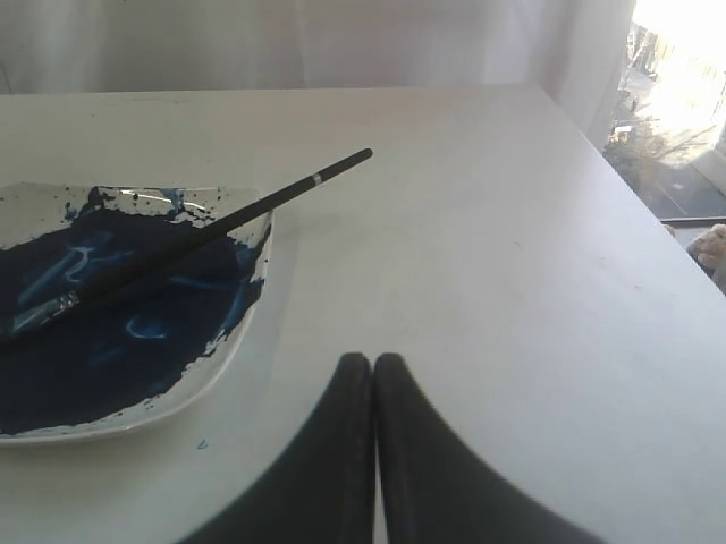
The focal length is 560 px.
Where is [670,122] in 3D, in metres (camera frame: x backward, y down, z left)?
(-1.992, -0.443, -1.090)

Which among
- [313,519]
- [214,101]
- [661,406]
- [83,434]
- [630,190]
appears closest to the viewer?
[313,519]

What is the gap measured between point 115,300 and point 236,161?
0.214 meters

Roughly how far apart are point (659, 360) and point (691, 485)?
0.272ft

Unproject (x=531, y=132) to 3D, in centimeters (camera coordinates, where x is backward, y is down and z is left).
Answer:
(-60.2, -12.5, -18.2)

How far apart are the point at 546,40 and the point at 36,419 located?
2.442 ft

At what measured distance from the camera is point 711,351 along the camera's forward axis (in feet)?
1.120

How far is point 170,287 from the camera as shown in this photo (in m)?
0.383

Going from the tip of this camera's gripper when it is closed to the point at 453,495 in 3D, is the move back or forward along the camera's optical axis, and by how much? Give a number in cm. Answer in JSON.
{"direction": "back", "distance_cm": 5.3}

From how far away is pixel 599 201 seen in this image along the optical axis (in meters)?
0.484

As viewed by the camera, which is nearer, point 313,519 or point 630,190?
point 313,519

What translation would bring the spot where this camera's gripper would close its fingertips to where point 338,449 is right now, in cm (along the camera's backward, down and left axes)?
(3.9, -0.5, 0.5)

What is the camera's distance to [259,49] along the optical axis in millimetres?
756

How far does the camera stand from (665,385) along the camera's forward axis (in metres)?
0.320

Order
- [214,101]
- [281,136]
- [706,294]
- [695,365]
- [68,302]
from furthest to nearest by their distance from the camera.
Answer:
[214,101], [281,136], [706,294], [68,302], [695,365]

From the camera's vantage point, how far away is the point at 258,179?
1.694 feet

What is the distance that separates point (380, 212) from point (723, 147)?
201.6cm

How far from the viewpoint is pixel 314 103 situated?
666mm

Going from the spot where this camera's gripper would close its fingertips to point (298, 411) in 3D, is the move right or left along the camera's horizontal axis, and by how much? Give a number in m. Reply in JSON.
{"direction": "left", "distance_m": 0.036}

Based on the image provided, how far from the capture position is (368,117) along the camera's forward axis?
63.2cm

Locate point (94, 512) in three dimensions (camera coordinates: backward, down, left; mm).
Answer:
(-262, 123, 124)

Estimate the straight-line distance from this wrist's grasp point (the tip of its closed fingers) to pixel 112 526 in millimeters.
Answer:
201

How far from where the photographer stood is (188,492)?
269 mm

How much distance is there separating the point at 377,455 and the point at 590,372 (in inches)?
10.32

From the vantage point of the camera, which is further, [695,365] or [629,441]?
[695,365]

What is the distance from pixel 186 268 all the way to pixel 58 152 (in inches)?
10.31

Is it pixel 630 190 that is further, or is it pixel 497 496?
pixel 630 190
